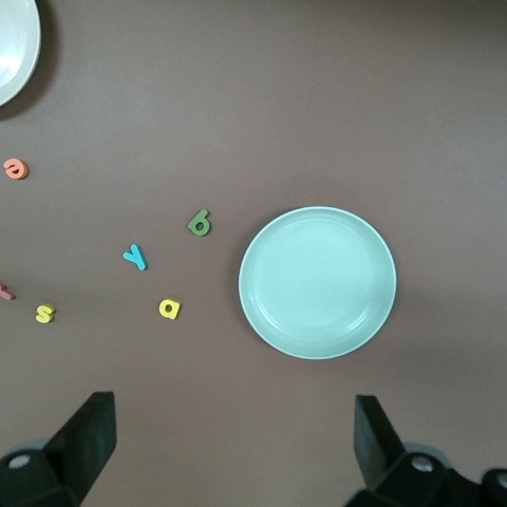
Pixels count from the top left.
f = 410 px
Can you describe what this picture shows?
A pale green plate and several small colourful letters lie on a brownish-grey surface, with part of a white dish in the upper left corner and dark gripper fingers at the bottom.
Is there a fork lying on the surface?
No, there isn't.
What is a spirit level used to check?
Whether a surface is level or upright
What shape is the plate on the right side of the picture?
The plate is round.
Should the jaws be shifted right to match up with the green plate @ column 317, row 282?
yes
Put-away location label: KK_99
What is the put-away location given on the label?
KK_99
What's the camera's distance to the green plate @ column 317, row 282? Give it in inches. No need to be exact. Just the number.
21
